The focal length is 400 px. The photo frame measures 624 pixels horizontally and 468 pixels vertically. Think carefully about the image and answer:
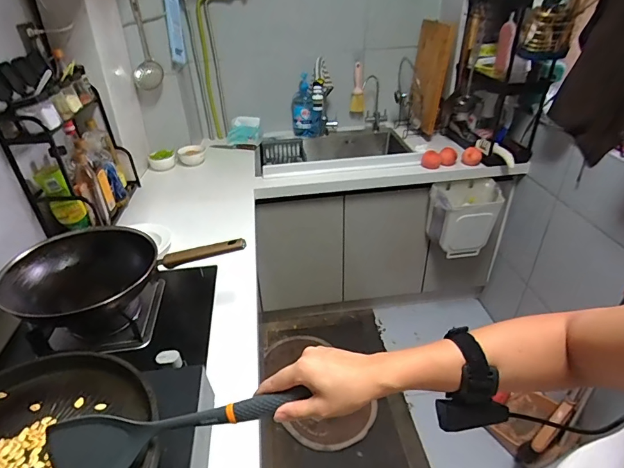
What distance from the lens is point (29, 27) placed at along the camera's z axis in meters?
1.110

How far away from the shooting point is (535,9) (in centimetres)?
116.5

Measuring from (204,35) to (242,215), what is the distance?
33.12 inches

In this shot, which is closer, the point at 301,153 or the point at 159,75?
the point at 159,75

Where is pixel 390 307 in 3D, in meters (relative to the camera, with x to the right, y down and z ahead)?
(0.368, 0.349, 1.873)

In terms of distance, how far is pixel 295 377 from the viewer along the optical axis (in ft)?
1.357

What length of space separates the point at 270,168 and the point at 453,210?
0.690 metres

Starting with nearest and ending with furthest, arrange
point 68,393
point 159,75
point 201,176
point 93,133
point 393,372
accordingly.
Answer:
point 393,372
point 68,393
point 93,133
point 159,75
point 201,176

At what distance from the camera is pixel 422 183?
151.7 cm

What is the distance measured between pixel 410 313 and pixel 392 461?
695 mm

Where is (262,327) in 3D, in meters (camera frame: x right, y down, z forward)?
(-0.228, 0.430, 1.819)

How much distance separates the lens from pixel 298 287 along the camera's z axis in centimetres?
183.3

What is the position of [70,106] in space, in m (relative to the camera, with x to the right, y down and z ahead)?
(-0.656, -0.344, 1.074)

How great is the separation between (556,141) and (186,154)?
1344 mm

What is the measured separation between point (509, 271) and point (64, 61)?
1.828 m

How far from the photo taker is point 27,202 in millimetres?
1042

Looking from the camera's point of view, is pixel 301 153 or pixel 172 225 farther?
pixel 301 153

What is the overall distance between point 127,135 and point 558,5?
1.375m

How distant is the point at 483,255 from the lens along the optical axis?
1.764 meters

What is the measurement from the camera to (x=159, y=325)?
2.896 feet

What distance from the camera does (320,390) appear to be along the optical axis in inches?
15.77

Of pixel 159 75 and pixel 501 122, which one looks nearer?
pixel 159 75

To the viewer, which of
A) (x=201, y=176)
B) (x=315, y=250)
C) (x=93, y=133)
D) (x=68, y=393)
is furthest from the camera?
(x=315, y=250)
